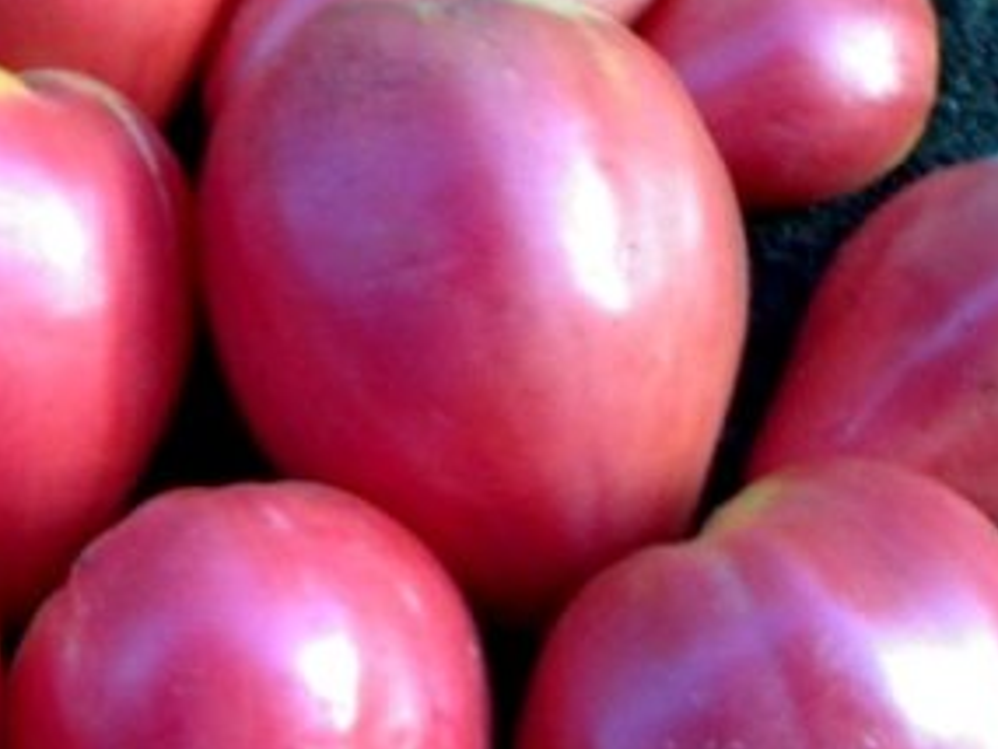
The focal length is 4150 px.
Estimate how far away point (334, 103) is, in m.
0.686
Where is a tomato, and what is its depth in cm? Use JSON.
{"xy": [481, 281], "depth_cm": 66.9}
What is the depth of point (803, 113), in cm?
75.8
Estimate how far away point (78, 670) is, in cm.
64.7
